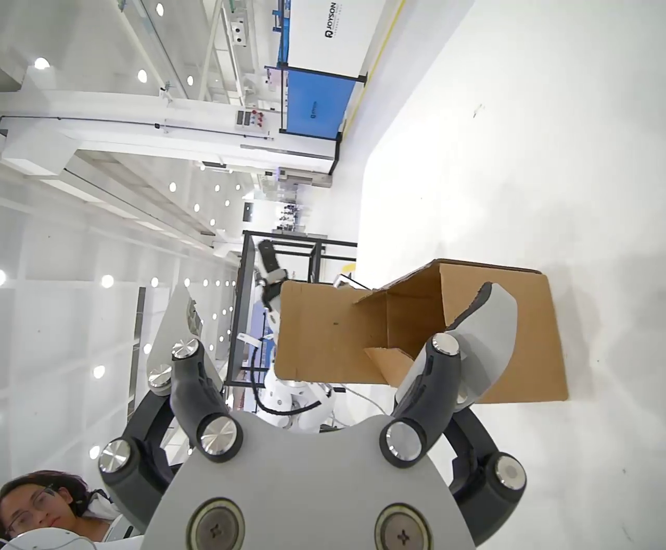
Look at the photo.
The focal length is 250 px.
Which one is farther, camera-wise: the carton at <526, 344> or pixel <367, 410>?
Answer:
pixel <367, 410>
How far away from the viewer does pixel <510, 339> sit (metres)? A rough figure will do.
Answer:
approximately 0.08 m
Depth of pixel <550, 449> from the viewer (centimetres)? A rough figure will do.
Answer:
approximately 14 cm
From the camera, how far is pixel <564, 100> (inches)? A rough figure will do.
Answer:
approximately 6 in
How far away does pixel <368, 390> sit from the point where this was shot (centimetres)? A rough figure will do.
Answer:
approximately 47 cm
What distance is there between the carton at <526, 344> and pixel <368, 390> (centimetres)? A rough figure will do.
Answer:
approximately 38 cm
